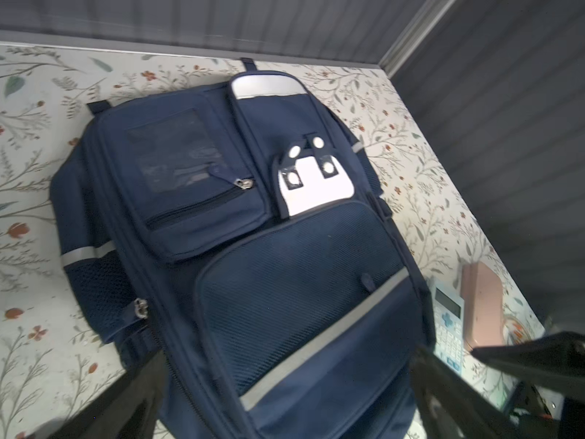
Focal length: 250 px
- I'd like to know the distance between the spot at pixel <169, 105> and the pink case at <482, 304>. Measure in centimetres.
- 56.5 cm.
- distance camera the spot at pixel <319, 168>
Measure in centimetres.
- 31.1 cm.
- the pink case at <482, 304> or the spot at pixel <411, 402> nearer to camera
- The spot at pixel <411, 402>.
